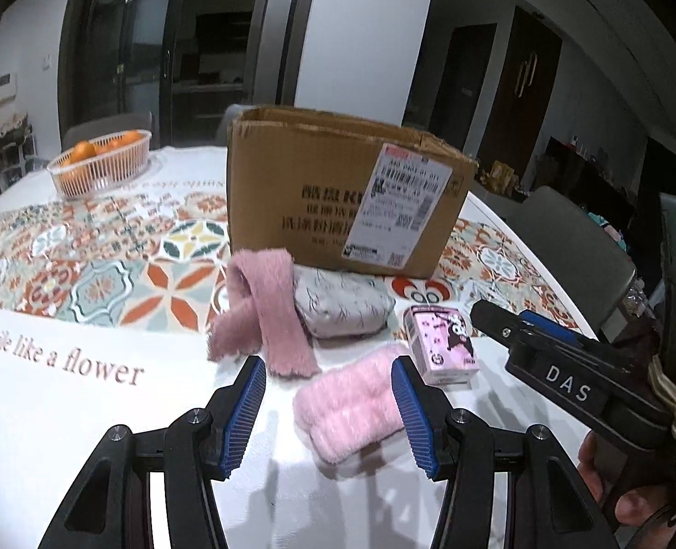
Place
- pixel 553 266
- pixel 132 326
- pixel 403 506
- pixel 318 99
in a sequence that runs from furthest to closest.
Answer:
pixel 318 99
pixel 553 266
pixel 132 326
pixel 403 506

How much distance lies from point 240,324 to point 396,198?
17.8 cm

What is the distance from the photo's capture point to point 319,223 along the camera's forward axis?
26.7 centimetres

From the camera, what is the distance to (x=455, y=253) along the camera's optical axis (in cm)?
40.6

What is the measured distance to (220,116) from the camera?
2.732 m

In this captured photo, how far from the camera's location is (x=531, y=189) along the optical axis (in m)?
2.338

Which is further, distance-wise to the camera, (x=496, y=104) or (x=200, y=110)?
(x=200, y=110)

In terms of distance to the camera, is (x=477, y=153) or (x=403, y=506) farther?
(x=477, y=153)

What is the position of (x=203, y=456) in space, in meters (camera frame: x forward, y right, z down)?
(0.057, -0.035, 0.047)

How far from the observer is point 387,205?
0.262 metres

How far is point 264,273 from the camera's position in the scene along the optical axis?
208 millimetres

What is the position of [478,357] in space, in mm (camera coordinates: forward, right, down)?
(254, 143, 82)

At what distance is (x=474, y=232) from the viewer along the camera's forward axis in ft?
1.589

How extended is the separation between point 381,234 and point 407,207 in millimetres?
39

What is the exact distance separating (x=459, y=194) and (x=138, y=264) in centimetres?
35.4

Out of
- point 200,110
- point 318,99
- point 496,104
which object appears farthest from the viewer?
point 200,110

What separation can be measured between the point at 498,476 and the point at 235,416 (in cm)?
21.7

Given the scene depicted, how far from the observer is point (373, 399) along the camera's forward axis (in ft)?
0.491

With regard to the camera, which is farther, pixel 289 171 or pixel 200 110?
pixel 200 110

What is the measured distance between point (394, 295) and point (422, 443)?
23.7 cm

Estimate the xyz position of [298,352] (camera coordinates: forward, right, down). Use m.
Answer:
(0.204, -0.029, 0.057)

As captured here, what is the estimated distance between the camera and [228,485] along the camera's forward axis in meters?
0.131

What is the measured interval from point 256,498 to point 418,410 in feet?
0.434
